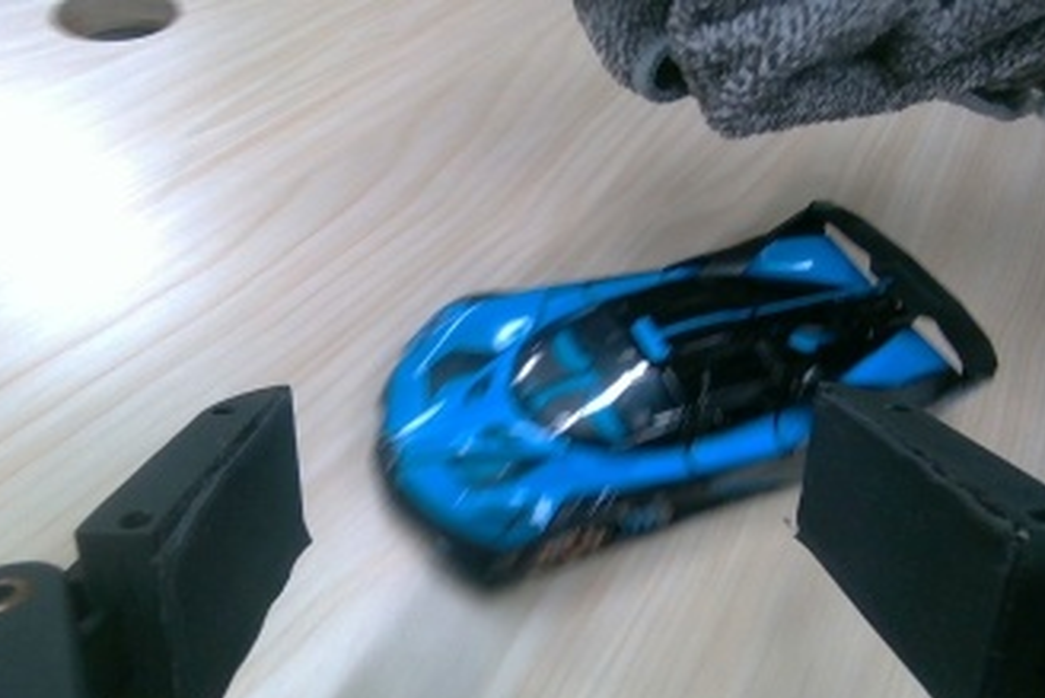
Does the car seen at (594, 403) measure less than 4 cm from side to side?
No.
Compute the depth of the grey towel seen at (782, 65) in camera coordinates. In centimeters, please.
It's 13.3 cm away.
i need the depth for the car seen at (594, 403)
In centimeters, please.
The depth is 15.7 cm.
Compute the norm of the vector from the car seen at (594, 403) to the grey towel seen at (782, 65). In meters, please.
It's about 0.078 m.
